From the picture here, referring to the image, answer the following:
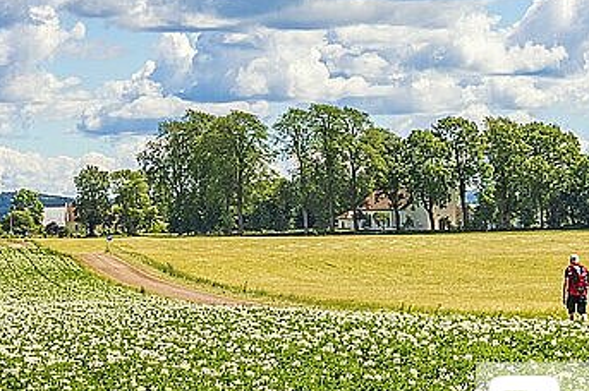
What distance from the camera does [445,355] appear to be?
2622cm

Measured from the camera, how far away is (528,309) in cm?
4769

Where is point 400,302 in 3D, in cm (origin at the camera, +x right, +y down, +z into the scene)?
(403, 406, 5474)

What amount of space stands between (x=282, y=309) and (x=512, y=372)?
25.1 m

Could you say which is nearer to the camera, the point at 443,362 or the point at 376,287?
the point at 443,362

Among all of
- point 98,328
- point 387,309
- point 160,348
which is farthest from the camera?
point 387,309

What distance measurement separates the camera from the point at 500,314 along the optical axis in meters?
44.0

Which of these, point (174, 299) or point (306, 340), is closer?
point (306, 340)

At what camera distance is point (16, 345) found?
31779 millimetres

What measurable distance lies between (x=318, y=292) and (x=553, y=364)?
3932 centimetres

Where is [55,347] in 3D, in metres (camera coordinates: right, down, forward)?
(-5.02, 3.20, 30.79)

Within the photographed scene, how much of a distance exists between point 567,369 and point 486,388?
2.92m

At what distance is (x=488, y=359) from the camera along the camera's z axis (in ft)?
84.0

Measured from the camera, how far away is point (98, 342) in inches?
1254

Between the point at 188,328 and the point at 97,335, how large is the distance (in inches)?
96.2

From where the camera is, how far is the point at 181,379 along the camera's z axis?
24.0 meters

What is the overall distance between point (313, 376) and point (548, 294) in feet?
116

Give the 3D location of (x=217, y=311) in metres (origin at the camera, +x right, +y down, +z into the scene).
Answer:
(-2.34, 3.52, 44.10)

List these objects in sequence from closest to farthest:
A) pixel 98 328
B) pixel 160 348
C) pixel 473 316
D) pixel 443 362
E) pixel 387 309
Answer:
pixel 443 362 → pixel 160 348 → pixel 98 328 → pixel 473 316 → pixel 387 309

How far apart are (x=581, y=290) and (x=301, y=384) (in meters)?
17.2

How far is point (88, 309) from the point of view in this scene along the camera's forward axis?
4868 cm

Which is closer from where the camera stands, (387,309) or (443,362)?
(443,362)

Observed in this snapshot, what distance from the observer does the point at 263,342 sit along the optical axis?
30155 mm
